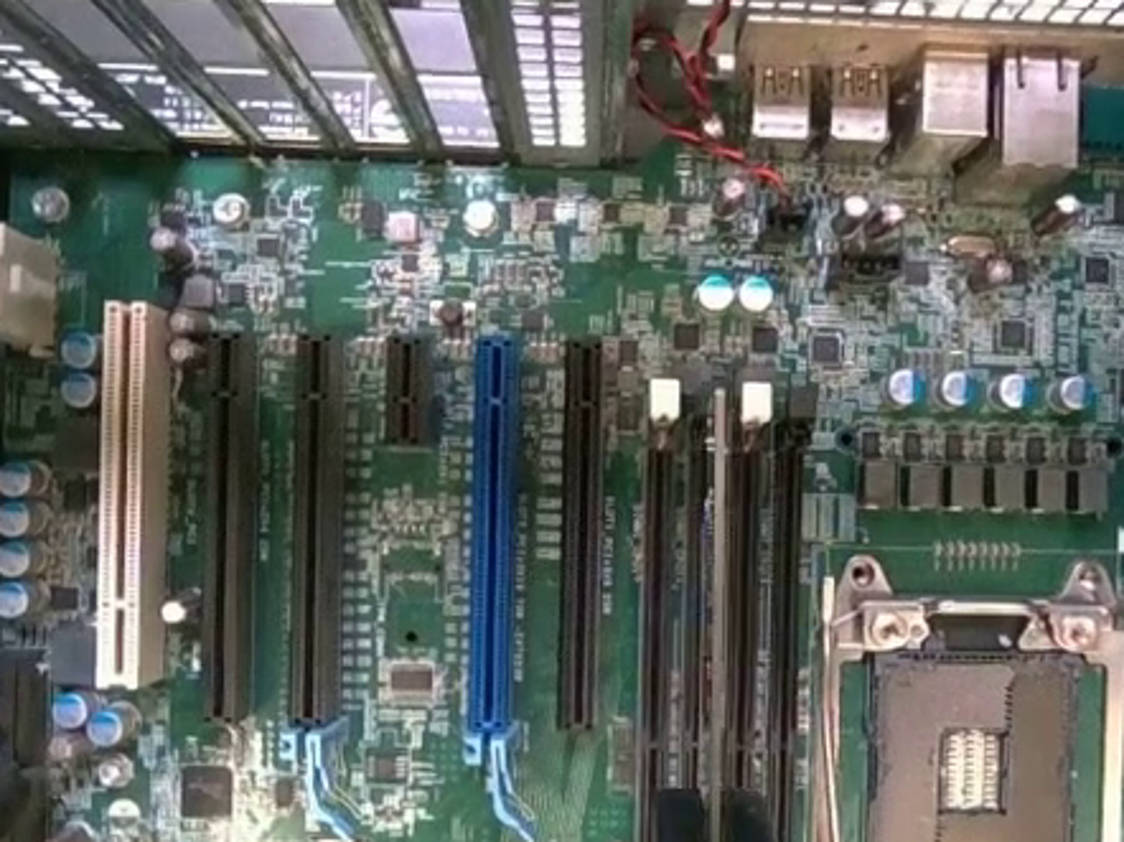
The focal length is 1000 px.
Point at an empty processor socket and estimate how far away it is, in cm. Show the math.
Location: (970, 746)
Edges: (876, 773), (1069, 773)
Size in the image = 1069 - 876 = 193 px
True size ≈ 4.8 cm
Depth = focal length · true size / size in the image = 1000 · 4.8 / 193 = 24.9 cm
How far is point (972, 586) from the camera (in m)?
0.242
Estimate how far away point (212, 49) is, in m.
0.183
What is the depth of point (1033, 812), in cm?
24.1
